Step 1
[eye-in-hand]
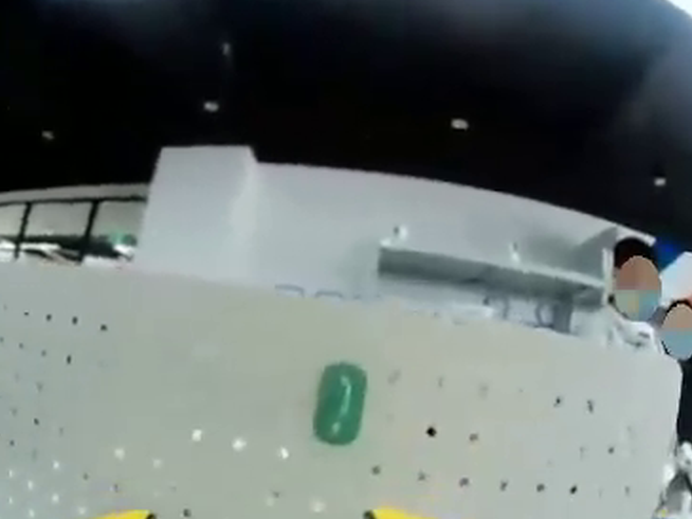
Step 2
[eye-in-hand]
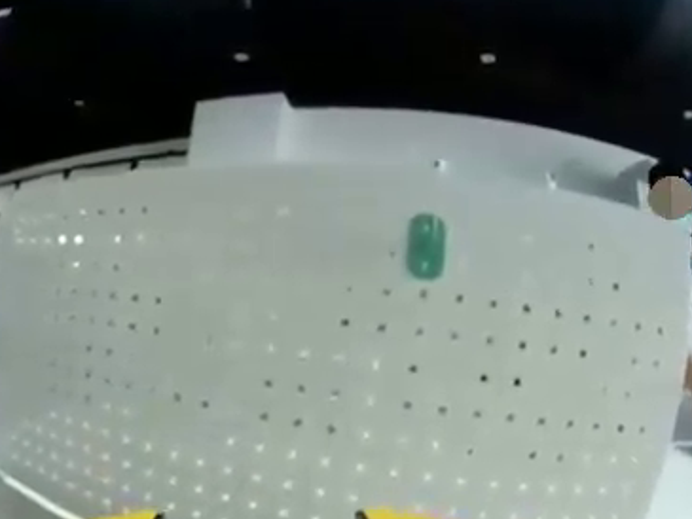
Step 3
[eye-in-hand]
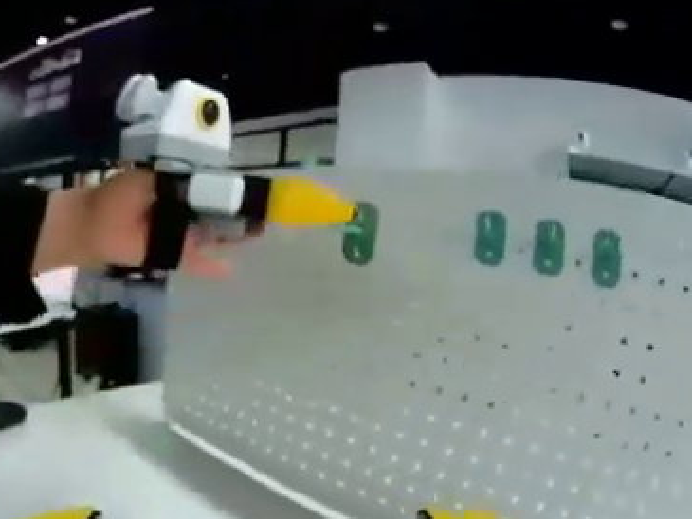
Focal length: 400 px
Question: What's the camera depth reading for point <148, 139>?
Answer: ~24.3 centimetres

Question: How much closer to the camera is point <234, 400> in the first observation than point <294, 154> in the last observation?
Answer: 381.5 centimetres

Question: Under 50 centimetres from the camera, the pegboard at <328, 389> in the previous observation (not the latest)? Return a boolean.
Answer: true

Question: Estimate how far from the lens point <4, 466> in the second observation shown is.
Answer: ~30.3 centimetres

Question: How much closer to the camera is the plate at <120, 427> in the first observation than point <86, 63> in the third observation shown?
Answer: 43.3 centimetres

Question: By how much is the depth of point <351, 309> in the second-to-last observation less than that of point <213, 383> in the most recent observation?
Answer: 19.9 centimetres

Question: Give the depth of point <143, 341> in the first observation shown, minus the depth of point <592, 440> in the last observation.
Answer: -5.1 centimetres

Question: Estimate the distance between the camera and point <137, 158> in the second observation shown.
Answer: ~351.7 centimetres

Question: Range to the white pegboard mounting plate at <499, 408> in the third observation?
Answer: ~31.0 centimetres

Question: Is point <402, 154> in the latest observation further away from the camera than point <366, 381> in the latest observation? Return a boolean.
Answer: true

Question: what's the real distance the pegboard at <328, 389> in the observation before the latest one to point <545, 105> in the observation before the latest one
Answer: ~295.2 centimetres

